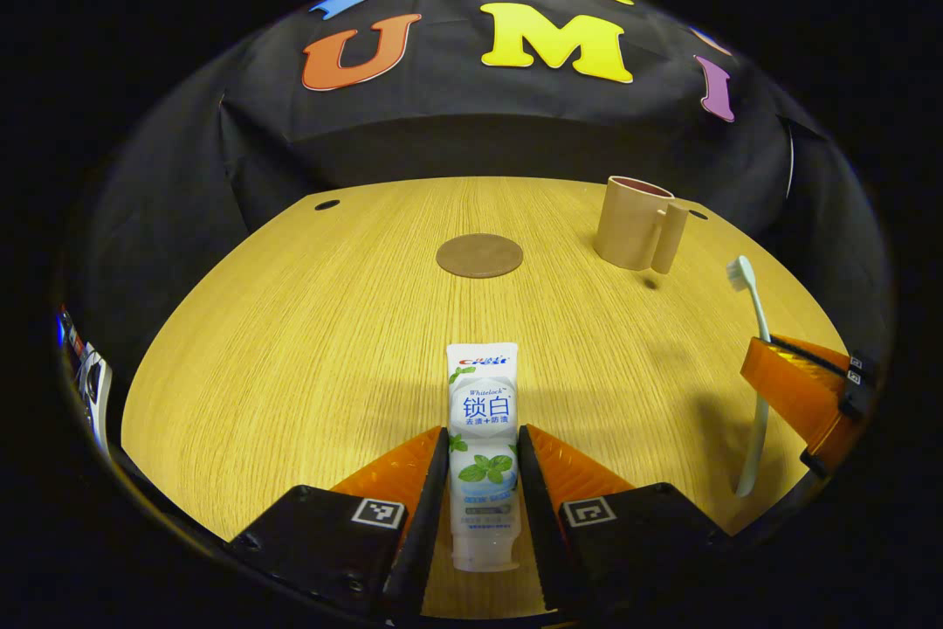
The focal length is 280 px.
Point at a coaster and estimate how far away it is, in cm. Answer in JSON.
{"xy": [479, 255], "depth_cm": 27.8}
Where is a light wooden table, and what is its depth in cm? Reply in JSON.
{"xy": [296, 333], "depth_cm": 19.2}
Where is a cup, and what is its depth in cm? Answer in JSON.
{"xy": [633, 233], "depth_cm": 23.2}
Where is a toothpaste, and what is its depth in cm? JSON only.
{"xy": [484, 432], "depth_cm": 12.8}
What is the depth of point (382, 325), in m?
0.202
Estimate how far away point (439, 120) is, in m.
0.423
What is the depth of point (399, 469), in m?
0.096
